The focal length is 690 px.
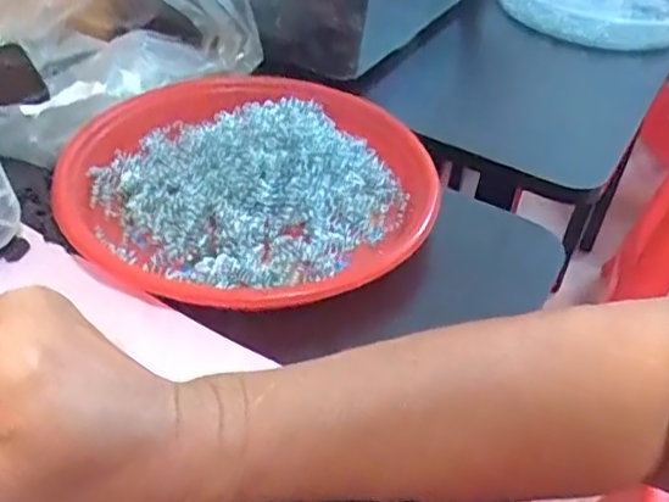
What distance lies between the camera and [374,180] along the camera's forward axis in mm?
461

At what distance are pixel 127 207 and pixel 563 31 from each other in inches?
18.76

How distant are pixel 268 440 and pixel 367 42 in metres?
0.56

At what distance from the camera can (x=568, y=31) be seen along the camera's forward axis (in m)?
0.68

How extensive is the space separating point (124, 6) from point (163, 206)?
1.007ft

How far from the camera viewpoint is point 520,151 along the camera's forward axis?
110.9 centimetres

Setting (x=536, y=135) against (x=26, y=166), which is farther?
(x=536, y=135)

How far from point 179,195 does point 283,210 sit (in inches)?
2.52

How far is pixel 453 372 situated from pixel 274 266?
0.16 metres

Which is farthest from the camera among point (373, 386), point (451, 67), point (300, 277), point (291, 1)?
point (451, 67)

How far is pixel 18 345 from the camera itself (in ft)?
0.67

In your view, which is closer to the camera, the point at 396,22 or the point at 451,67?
the point at 396,22

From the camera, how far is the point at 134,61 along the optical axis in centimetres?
53.7

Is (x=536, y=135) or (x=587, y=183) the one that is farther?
(x=587, y=183)

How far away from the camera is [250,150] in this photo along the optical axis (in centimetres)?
43.1

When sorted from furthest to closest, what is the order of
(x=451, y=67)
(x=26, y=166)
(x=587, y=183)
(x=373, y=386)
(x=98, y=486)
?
(x=587, y=183) → (x=451, y=67) → (x=26, y=166) → (x=373, y=386) → (x=98, y=486)

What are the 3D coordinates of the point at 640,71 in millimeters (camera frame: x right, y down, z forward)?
(340, -200, 764)

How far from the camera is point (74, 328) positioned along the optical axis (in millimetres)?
227

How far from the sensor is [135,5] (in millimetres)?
616

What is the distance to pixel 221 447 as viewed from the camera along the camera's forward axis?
239 mm

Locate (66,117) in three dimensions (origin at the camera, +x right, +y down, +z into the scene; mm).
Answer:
(-186, -93, 478)

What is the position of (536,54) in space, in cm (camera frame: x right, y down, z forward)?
(23.0, -22.4, 78.2)

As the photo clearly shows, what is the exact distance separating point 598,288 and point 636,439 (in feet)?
4.18
